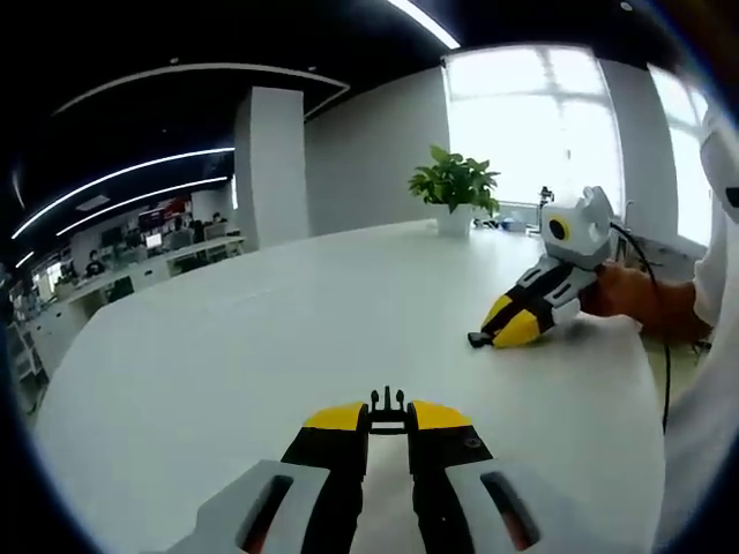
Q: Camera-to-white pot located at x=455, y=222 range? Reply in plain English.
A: I'd say 85.8cm.
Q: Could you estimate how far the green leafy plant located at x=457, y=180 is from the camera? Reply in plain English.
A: Around 80.1cm.
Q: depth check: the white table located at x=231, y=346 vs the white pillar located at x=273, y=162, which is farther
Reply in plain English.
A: It's the white pillar.
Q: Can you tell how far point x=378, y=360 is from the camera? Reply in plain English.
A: About 20.7cm from the camera.
